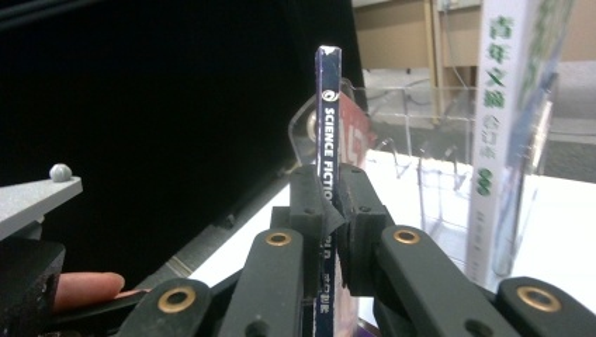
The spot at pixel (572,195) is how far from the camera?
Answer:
Around 32.9 centimetres.
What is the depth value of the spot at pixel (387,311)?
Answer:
7.2 centimetres.
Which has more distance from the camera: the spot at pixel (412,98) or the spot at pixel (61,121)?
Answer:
Probably the spot at pixel (61,121).
